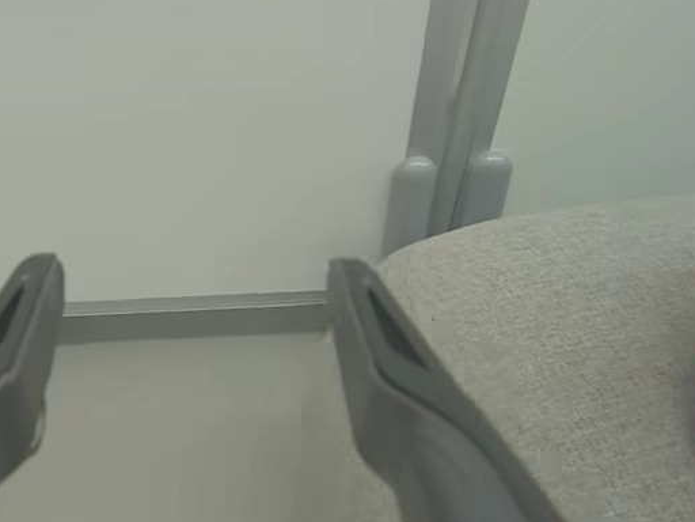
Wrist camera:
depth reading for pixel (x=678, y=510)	0.24 m
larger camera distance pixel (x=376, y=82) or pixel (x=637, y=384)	Pixel (x=376, y=82)
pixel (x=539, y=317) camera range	0.31 m
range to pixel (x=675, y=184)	0.72 m
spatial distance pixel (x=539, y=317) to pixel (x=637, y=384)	0.05 m
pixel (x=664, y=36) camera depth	0.62 m
